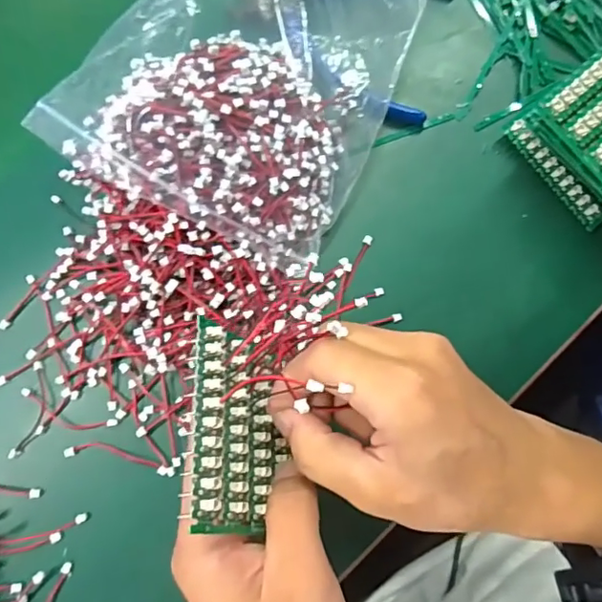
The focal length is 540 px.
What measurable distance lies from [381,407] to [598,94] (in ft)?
0.730

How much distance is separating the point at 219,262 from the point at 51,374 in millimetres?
113

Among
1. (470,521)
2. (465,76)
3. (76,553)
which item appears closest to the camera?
(470,521)

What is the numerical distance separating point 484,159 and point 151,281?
8.34 inches

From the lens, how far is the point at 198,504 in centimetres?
19.7

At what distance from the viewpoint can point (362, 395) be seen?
7.83 inches

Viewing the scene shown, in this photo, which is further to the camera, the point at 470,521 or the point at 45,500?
the point at 45,500

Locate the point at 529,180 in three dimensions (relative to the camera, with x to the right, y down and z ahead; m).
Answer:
(0.141, -0.074, 0.323)

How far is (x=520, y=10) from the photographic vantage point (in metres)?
0.339

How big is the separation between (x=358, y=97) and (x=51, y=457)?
0.884ft

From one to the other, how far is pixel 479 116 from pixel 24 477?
0.339 meters

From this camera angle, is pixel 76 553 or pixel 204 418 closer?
pixel 204 418

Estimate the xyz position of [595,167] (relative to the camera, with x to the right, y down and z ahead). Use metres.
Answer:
(0.160, -0.072, 0.282)

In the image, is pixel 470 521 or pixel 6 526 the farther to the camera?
pixel 6 526

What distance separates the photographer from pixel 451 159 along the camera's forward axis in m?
0.336

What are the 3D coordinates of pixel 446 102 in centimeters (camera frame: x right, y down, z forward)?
(9.3, -12.6, 33.8)

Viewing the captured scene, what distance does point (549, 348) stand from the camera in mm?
313

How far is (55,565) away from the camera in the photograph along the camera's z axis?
29.8cm

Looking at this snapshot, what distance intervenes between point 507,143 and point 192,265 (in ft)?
0.668

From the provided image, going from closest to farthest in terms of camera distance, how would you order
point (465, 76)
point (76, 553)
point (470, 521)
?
point (470, 521) < point (76, 553) < point (465, 76)

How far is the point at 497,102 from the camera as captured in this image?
0.337 m

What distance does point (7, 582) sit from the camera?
29.9 centimetres

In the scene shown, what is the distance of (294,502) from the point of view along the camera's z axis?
22.2 cm
